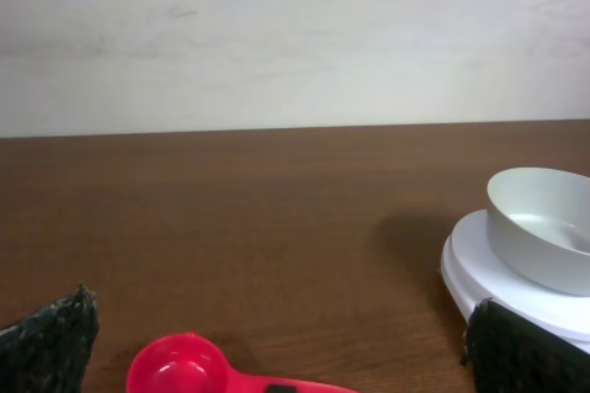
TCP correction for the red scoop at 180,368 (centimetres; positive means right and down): -7.0, 15.3
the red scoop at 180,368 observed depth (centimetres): 25.9
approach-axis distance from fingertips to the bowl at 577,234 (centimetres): 21.5
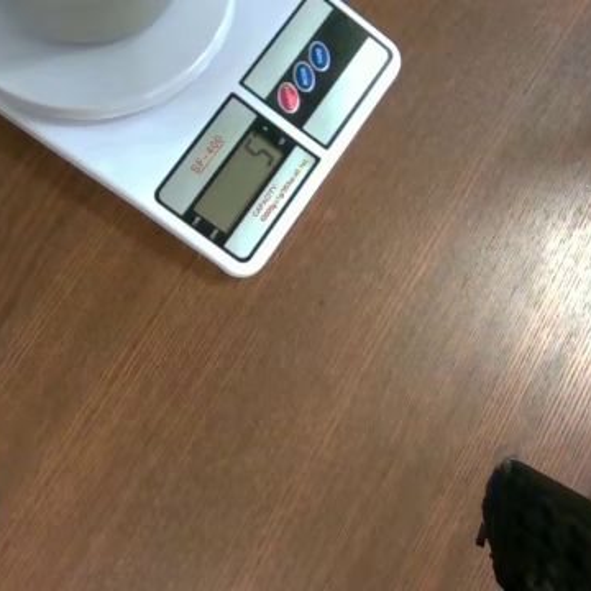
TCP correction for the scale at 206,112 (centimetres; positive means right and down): -1.9, -3.8
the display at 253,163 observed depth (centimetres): 26.5
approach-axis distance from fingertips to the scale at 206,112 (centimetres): 20.6
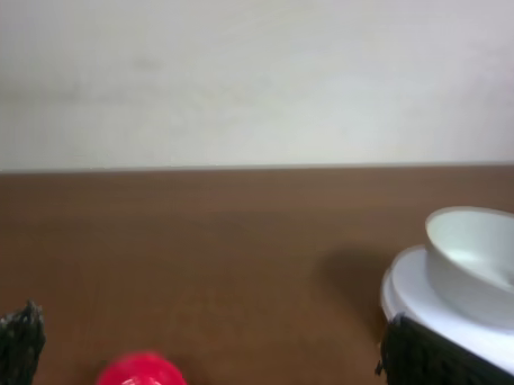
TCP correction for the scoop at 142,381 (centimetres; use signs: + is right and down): -5.5, 15.9
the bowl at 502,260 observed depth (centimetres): 33.7
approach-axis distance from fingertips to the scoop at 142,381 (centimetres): 10.8
